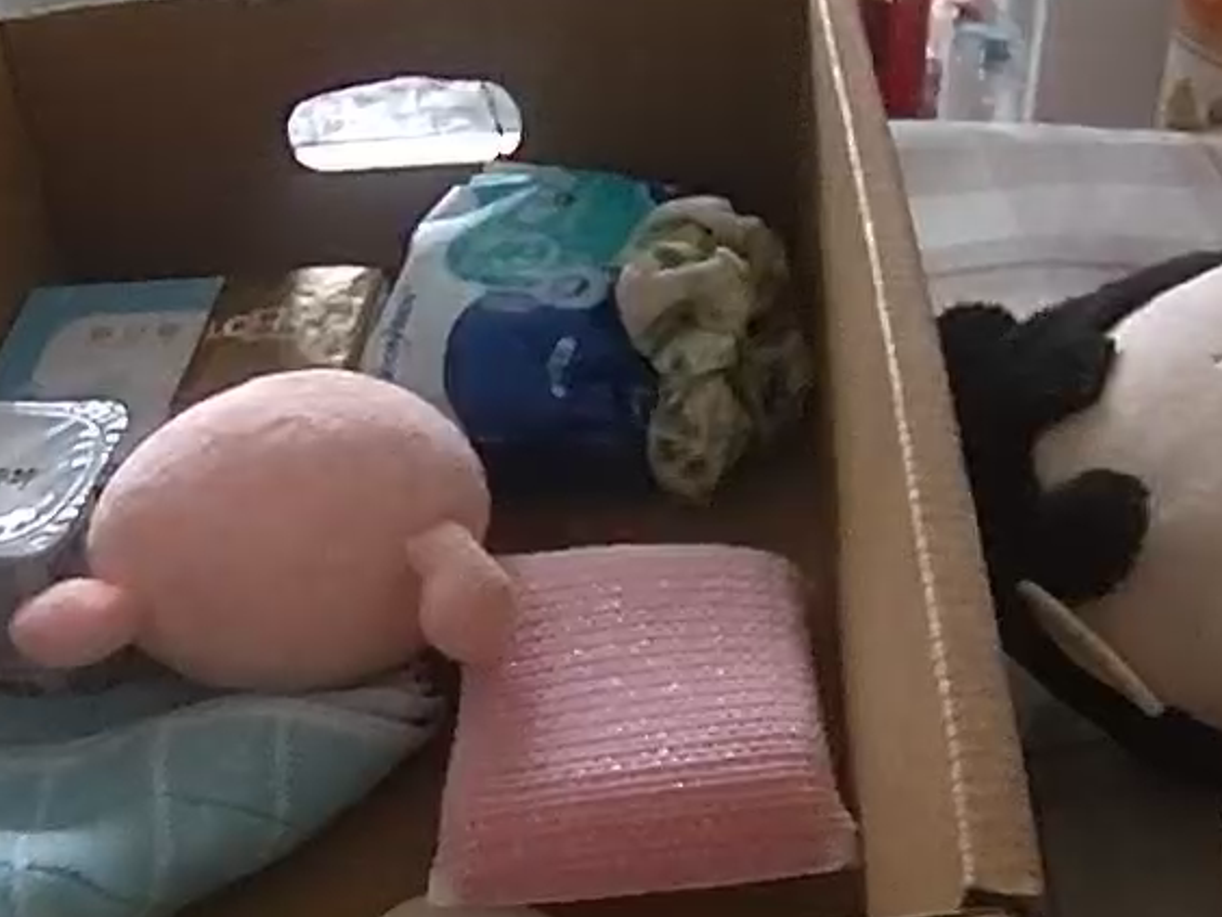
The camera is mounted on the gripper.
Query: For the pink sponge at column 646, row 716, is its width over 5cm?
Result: Yes.
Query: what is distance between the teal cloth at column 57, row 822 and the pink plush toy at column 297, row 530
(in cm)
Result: 8.0cm.
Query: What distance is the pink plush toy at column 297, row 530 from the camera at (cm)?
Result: 33.9cm.
